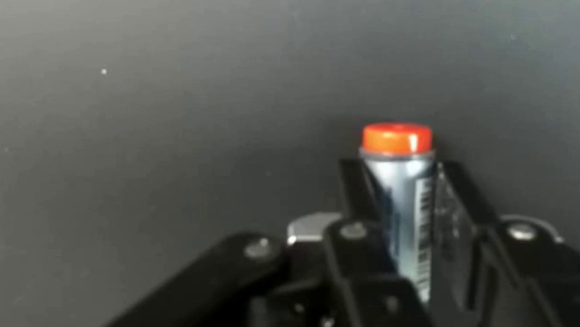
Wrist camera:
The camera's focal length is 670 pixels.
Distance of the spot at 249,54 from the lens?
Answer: 17.6 centimetres
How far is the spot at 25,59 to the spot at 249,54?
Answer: 6.0 centimetres
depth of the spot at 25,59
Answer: 17.8 centimetres
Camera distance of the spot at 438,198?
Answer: 16.6 centimetres
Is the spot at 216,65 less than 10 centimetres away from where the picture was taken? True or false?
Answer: false
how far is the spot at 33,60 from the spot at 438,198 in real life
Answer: 11.3 centimetres
